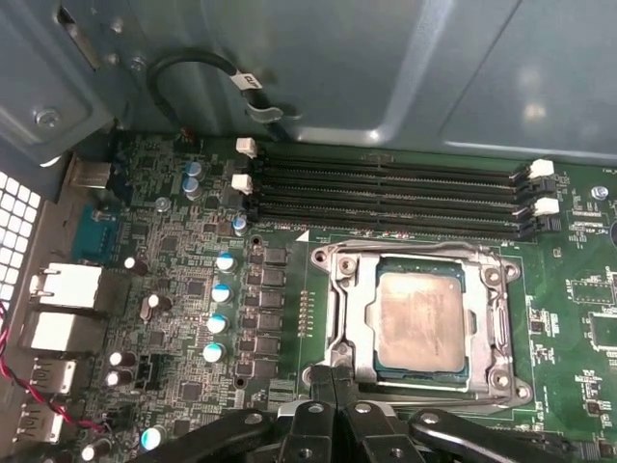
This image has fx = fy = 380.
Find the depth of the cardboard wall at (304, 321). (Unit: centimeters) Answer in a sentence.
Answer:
There isn't a cardboard wall in this view.
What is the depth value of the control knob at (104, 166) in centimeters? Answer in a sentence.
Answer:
No control knob in view, so I can't say.
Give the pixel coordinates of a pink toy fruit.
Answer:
I can't find the pink toy fruit in this picture.
